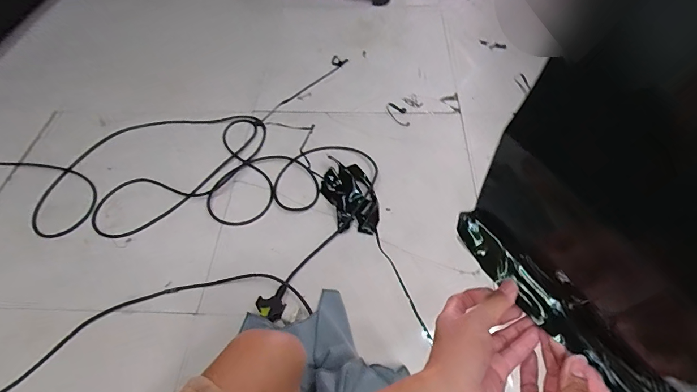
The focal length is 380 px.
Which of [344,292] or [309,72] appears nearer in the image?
[344,292]

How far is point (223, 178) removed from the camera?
97.7 cm

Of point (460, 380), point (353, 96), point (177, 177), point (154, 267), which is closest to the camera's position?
point (460, 380)

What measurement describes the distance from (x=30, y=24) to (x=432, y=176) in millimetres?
1558

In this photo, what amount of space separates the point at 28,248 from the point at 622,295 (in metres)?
1.13

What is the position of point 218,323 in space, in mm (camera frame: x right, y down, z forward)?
(-254, 247, 743)

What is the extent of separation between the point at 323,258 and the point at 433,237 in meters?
0.27

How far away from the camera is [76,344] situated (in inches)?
29.04

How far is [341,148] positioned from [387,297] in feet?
1.35

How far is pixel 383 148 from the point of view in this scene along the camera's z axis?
41.47 inches

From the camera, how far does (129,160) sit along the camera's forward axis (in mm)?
1071

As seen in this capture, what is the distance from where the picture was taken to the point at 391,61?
4.255 ft

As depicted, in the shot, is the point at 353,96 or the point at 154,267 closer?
the point at 154,267

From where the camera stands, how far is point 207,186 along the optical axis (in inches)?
37.59

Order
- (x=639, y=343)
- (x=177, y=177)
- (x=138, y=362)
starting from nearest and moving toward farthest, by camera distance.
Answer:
(x=639, y=343) → (x=138, y=362) → (x=177, y=177)

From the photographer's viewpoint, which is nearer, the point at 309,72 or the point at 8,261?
the point at 8,261

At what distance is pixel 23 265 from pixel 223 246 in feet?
1.49

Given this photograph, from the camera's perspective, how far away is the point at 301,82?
1.41 meters

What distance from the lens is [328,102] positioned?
1165mm

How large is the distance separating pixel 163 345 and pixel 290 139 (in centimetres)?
58.0

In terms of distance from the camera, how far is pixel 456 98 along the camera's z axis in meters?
1.14

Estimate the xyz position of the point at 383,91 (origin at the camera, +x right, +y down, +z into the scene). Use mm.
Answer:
(112, -335, 1227)

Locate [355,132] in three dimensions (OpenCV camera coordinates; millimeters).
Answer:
(20, -175, 1060)
